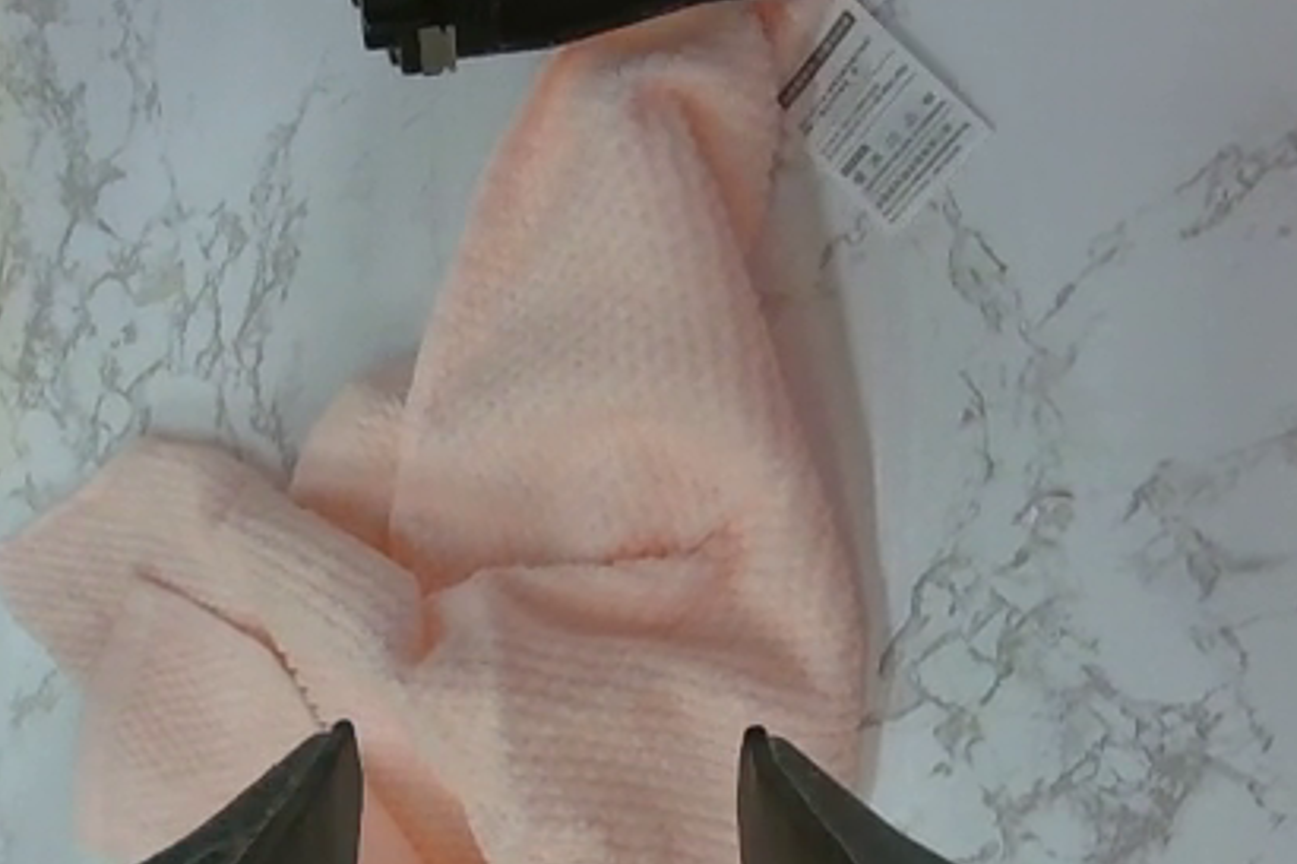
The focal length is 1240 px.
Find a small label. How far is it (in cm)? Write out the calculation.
Location: (877, 118)
Opposite edges: (811, 57), (944, 180)
Size in pixels = √((944 − 811)² + (180 − 57)²) = 181 px
Physical size ≈ 4.2 cm
Distance = focal length × physical size / size in pixels = 1240 × 4.2 / 181 = 28.8 cm
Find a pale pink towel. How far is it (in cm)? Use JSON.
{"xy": [555, 561], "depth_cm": 31.4}
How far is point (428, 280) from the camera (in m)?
0.346
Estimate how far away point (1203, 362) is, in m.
0.248
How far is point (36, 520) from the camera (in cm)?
44.5
